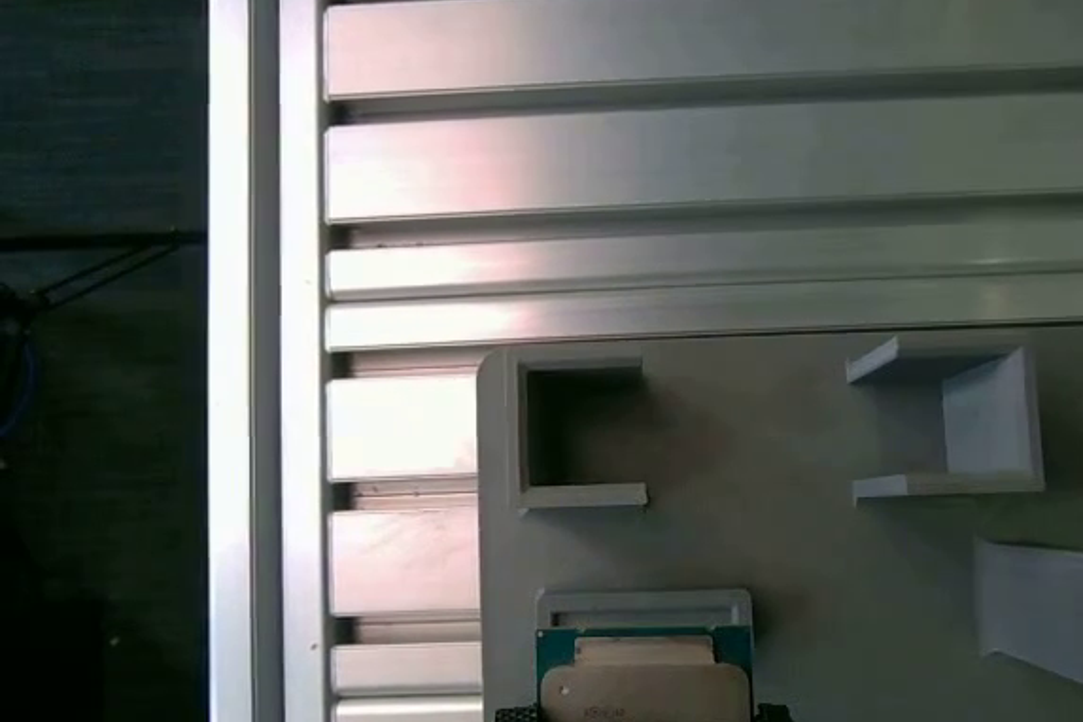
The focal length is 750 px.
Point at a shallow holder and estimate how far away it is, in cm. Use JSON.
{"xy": [979, 409], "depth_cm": 19.5}
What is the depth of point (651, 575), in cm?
21.4
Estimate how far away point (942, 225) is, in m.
0.227
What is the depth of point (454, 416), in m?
0.226
